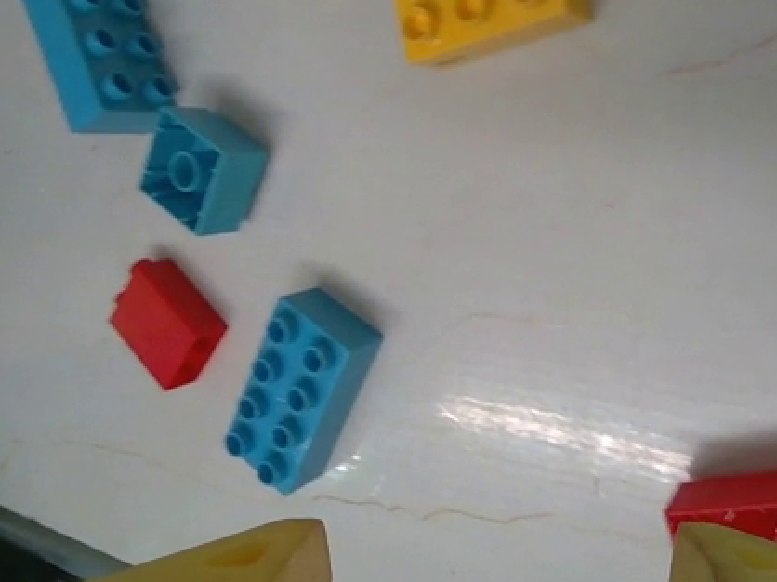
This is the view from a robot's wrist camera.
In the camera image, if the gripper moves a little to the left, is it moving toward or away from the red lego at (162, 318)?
toward

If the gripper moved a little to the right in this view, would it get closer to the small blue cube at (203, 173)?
no

